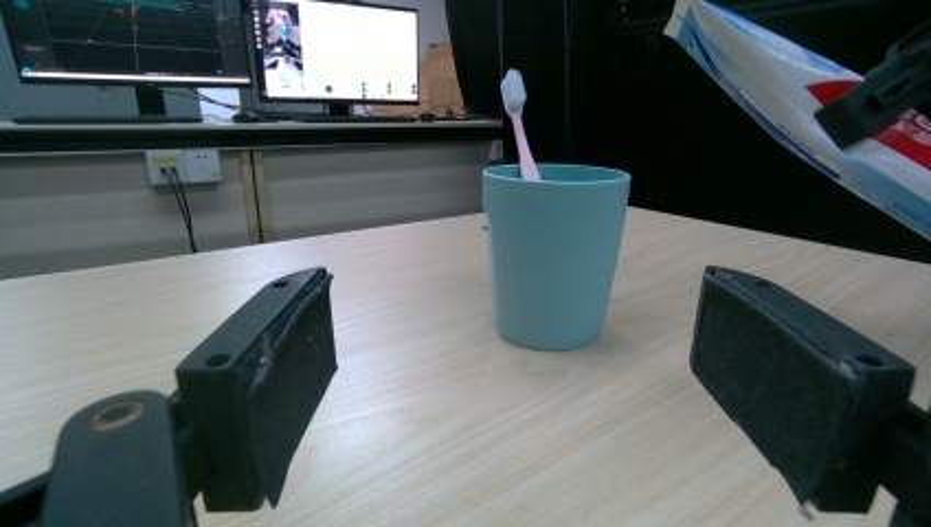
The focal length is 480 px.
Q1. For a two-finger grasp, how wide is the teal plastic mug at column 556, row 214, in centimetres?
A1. 7.3

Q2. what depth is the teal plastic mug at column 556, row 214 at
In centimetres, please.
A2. 24.9

